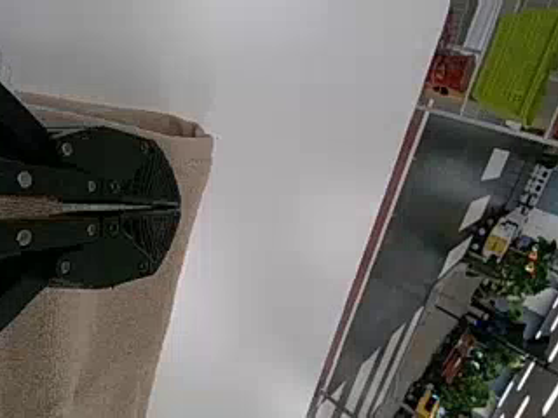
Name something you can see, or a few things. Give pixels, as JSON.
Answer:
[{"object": "towel", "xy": [68, 340]}]

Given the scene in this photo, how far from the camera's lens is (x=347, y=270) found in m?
0.58

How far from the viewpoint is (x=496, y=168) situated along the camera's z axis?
6486mm

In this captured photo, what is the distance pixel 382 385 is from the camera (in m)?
6.29

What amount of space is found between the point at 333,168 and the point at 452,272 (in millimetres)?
7832

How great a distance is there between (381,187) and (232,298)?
0.29 metres

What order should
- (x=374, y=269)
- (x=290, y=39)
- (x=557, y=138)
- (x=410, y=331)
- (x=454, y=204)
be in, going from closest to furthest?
(x=290, y=39) < (x=557, y=138) < (x=374, y=269) < (x=454, y=204) < (x=410, y=331)

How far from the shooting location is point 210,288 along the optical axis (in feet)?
1.17

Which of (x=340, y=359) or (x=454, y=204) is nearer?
(x=340, y=359)

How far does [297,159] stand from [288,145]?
2.2 cm

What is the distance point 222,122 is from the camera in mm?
291

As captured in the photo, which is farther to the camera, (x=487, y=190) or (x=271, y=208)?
(x=487, y=190)

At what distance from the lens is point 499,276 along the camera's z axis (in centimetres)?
789.8

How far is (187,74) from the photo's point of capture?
0.838 feet

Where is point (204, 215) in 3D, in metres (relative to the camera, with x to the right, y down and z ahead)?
(-0.060, 0.005, 0.315)

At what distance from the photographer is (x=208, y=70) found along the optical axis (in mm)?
264

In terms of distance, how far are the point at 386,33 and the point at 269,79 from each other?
6.97 inches

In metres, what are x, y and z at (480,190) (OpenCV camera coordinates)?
(3.450, -0.314, 6.196)
